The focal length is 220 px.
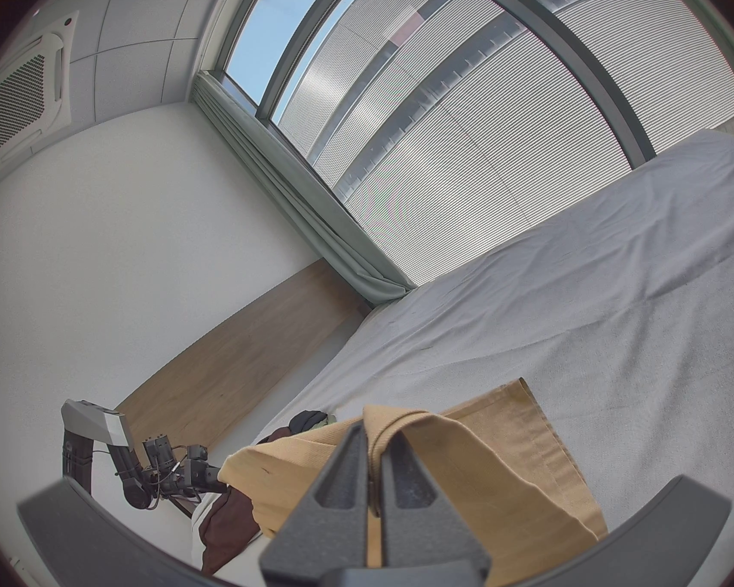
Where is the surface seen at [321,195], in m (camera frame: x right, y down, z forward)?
(-0.259, -0.556, 1.201)

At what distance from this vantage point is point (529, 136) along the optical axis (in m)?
0.688

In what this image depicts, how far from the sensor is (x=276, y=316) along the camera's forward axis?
1.110m

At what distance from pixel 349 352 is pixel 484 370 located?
705 mm

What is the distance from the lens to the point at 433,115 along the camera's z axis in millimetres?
853

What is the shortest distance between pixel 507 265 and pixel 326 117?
4.208 feet

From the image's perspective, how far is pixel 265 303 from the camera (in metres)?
1.106

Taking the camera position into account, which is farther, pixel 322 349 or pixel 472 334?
pixel 322 349

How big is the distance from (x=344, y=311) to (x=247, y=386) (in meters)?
0.685

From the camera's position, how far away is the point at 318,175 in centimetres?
131.2

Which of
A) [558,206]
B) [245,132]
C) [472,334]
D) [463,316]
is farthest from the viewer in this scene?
[245,132]

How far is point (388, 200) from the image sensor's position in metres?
1.171

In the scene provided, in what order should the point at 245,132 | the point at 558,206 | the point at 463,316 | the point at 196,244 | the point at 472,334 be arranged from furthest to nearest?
the point at 245,132, the point at 196,244, the point at 558,206, the point at 463,316, the point at 472,334

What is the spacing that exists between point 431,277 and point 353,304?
0.508 meters

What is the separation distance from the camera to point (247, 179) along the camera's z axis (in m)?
1.367

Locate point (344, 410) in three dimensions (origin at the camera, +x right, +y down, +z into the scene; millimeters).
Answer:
(-59, 307, 541)

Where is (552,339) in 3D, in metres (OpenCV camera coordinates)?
(0.288, 0.068, 0.277)

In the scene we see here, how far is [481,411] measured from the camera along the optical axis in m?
0.260

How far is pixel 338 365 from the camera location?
0.894 metres

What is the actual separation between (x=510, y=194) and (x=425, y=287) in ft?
1.962

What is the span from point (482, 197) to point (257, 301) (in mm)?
1208

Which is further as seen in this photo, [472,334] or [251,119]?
[251,119]
